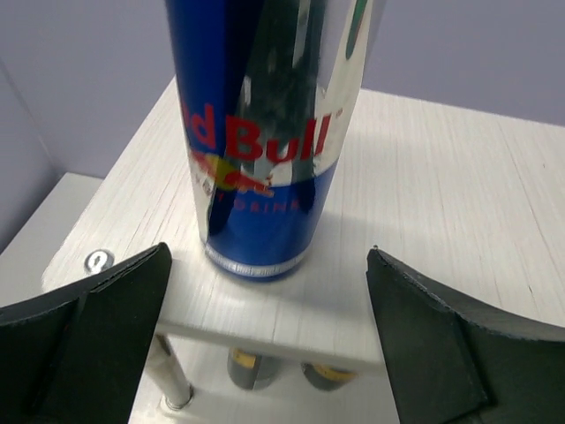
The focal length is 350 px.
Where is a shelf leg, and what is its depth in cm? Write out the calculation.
Pixel: (163, 368)
Opposite edges: (153, 379), (179, 365)
Size in the image = sqrt((179 - 153)**2 + (379 - 365)**2) = 30 px
Physical size ~ 2.2 cm
Depth = focal length * physical size / size in the image = 350 * 2.2 / 30 = 25.7 cm
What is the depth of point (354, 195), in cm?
19.3
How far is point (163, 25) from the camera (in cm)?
39.8
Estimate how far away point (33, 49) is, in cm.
45.2
